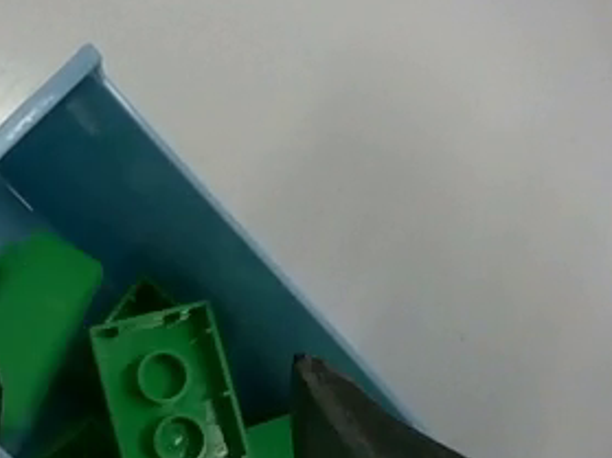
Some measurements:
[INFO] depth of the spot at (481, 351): 33.6cm
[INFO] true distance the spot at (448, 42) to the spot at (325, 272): 12.0cm
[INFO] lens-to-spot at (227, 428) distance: 21.3cm
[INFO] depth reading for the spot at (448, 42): 35.9cm
